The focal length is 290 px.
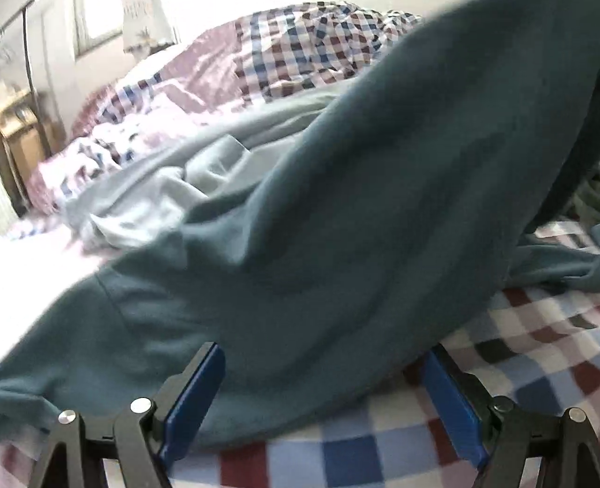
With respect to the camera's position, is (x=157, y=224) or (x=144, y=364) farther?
(x=157, y=224)

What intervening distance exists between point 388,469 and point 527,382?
0.300ft

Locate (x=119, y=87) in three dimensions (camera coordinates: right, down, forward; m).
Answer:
(-0.514, -0.453, 0.612)

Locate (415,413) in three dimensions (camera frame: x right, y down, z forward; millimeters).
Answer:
(55, 80, 113)

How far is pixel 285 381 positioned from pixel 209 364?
43mm

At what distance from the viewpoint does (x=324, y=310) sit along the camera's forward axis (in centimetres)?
11.4

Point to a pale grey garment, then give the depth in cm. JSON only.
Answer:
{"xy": [161, 196], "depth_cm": 33.3}

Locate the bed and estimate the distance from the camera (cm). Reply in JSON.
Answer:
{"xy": [372, 482], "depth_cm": 8.8}

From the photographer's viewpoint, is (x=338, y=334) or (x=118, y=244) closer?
(x=338, y=334)

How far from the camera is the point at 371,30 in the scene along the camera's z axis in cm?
62.3

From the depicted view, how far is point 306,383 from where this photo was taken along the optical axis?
118 mm

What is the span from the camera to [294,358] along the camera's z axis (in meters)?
0.119

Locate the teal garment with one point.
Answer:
[325,224]

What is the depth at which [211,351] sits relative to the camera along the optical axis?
9.8cm

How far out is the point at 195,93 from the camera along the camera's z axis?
0.578 metres

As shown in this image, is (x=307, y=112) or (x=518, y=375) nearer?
(x=518, y=375)

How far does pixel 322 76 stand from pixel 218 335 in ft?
1.948

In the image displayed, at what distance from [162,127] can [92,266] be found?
0.318 m

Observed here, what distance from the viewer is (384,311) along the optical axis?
0.109 meters

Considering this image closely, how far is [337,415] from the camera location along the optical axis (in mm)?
120
